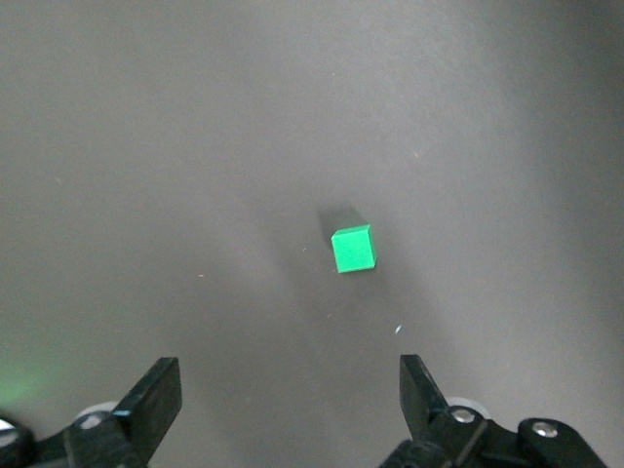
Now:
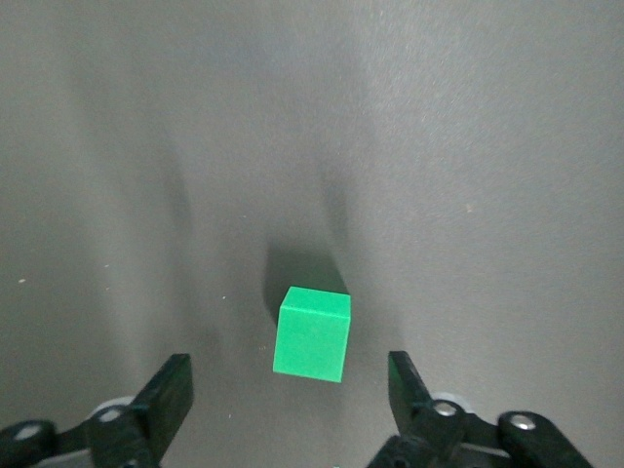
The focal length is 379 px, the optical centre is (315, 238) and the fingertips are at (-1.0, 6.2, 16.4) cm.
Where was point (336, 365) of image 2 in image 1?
[369, 257]
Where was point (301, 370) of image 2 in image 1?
[352, 267]
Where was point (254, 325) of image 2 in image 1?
[324, 257]
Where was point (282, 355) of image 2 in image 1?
[340, 262]
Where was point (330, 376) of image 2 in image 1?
[368, 265]
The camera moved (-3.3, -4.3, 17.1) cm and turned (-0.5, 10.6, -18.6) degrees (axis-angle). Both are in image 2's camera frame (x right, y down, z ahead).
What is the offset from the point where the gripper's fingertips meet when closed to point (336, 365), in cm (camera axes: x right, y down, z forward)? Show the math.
Match in image 1: (369, 257)
Lens distortion: small
Corrected for the turn = (369, 257) rotated by (0.5, -10.6, 18.6) degrees = (291, 258)
Shift in y = 258 - 365 = -107 px
Pixels from centre = 258 - 238 = 20 px
Depth = (focal length * move down - pixels from centre * move ahead) / shift = (379 * (-4.3) - 20 * 17.1) / (-107) = (-1629.7 - 342) / (-107) = -1971.7 / (-107) = 18.4 cm
Right of the camera = (x - centre x) * depth / focal length = (336 - 315) * 18.4 / 379 = 1.0 cm
Down from the camera = (y - centre y) * depth / focal length = (365 - 238) * 18.4 / 379 = 6.2 cm
From the fingertips = (right, down, depth) - fingertips = (1.0, 6.2, 18.4) - (-1.0, 6.2, 16.4) = (2.0, 0.0, 2.0) cm
Between the fingers? no
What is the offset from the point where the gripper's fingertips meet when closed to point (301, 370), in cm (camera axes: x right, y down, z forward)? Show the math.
Match in image 1: (352, 267)
Lens distortion: small
Corrected for the turn = (352, 267) rotated by (0.5, -10.6, 18.6) degrees = (272, 263)
Shift in y = 263 - 370 = -107 px
Pixels from centre = 263 - 238 = 25 px
Depth = (focal length * move down - pixels from centre * move ahead) / shift = (379 * (-4.3) - 25 * 17.1) / (-107) = (-1629.7 - 427.5) / (-107) = -2057.2 / (-107) = 19.2 cm
Right of the camera = (x - centre x) * depth / focal length = (301 - 315) * 19.2 / 379 = -0.7 cm
Down from the camera = (y - centre y) * depth / focal length = (370 - 238) * 19.2 / 379 = 6.7 cm
From the fingertips = (right, down, depth) - fingertips = (-0.7, 6.7, 19.2) - (-1.0, 6.2, 16.4) = (0.3, 0.5, 2.8) cm
Between the fingers? no
